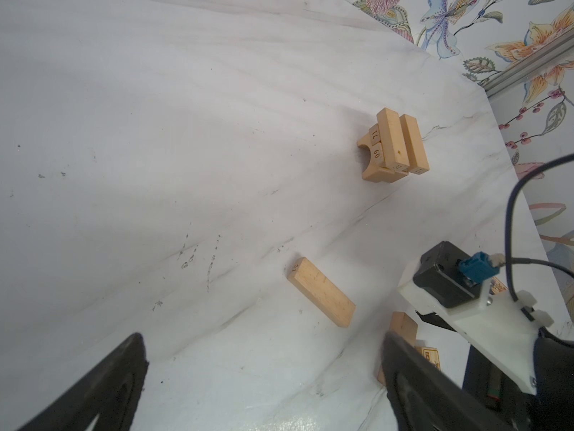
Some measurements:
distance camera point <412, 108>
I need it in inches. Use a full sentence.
In this image, the depth of point <412, 108> is roughly 19.1 inches.
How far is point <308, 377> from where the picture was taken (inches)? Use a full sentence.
Point <308, 377> lies at roughly 9.1 inches from the camera.
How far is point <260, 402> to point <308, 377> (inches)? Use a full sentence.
In the real scene, point <260, 402> and point <308, 377> are separated by 2.0 inches, point to point.
